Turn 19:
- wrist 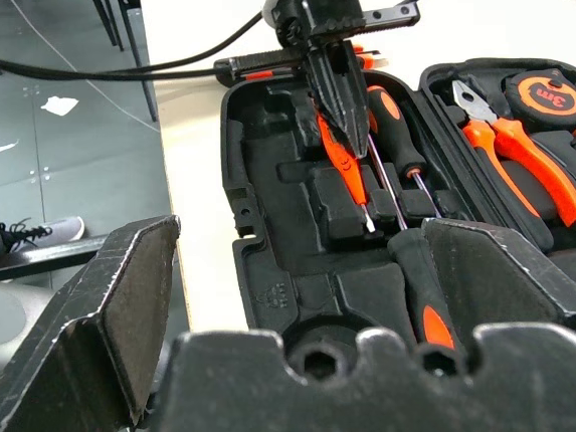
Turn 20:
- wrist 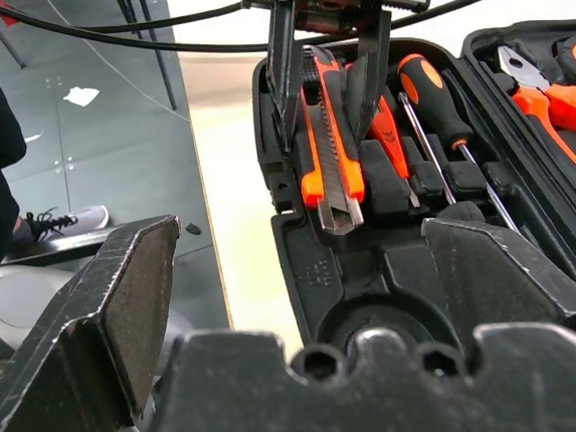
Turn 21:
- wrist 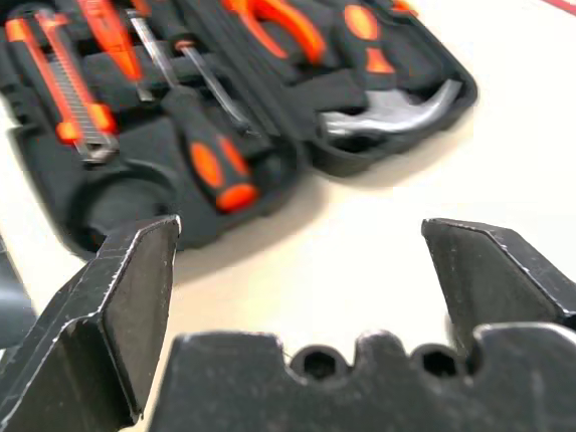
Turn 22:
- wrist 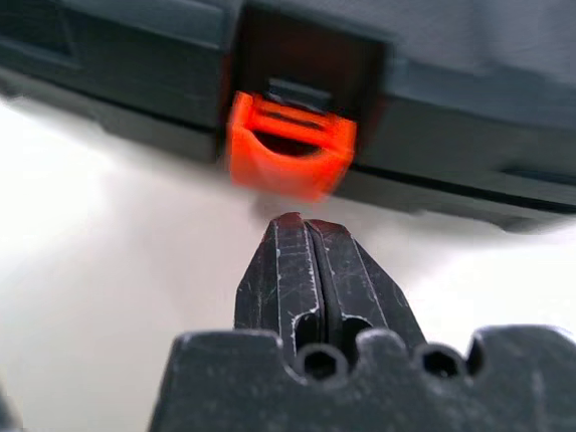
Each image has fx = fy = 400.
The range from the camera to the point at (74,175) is 123 mm.
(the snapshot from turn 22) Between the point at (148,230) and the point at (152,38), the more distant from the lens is the point at (148,230).
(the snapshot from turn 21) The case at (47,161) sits 215 mm from the camera.
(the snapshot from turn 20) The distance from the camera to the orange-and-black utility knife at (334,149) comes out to 205 mm.
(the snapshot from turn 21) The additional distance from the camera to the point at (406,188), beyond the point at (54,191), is 46 mm.
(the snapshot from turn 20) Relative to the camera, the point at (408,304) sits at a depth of 180 mm.
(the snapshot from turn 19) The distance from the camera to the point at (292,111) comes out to 287 mm.
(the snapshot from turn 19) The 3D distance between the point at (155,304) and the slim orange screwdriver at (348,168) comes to 190 mm.
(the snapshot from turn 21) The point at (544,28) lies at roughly 339 mm from the camera.
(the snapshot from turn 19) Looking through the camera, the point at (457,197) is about 241 mm away.
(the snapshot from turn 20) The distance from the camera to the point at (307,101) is 231 mm.
